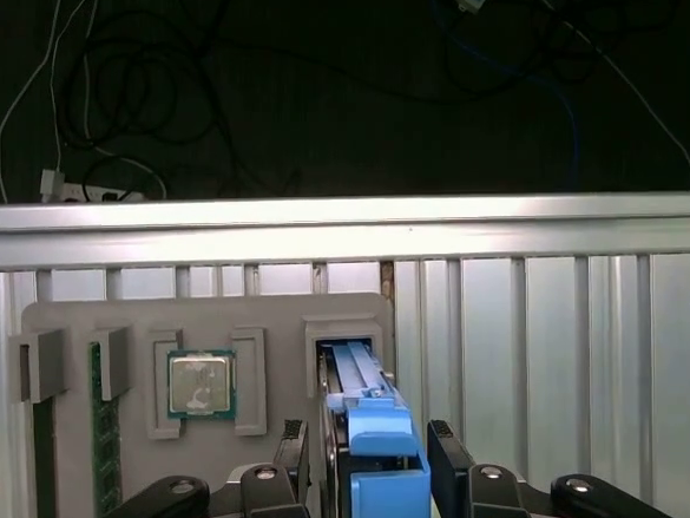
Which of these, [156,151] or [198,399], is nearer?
[198,399]

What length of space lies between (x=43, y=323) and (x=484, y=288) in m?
0.255

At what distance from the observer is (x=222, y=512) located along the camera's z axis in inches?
3.85

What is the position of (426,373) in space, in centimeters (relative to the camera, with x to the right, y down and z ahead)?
(4.9, 6.9, 27.9)

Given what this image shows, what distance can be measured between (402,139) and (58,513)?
1000 mm

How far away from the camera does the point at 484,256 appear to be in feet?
0.921

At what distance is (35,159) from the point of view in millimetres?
1080

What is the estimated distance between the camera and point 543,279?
28.2 centimetres

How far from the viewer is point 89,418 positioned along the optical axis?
0.261 m

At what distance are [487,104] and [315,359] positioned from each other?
1049 millimetres

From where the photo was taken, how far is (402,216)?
27.7 cm

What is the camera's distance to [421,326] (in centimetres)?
27.9

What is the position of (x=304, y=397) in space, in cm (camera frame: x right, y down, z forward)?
(-2.3, 7.9, 26.6)

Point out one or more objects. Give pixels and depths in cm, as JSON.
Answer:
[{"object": "grey holder tray", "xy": [77, 326], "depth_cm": 26.1}, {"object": "disk", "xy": [385, 490], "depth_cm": 11.7}, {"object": "processor chip", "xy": [202, 384], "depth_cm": 25.2}, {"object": "slatted metal table", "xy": [559, 326], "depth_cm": 28.3}, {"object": "green memory stick", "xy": [103, 432], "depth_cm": 24.4}]

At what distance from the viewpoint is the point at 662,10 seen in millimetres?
1141

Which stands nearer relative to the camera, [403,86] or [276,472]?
[276,472]

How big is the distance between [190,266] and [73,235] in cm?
6.9
